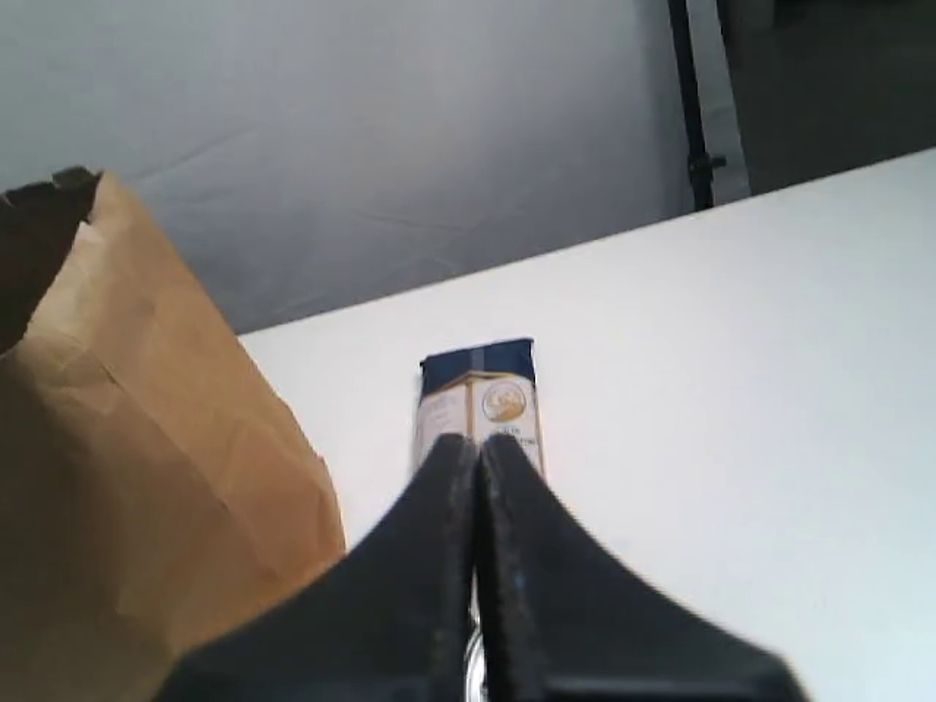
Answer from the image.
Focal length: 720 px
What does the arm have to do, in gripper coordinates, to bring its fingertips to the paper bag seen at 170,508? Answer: Left 12.7 centimeters, down 11.0 centimeters, forward 16.4 centimeters.
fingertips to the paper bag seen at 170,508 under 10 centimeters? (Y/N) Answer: N.
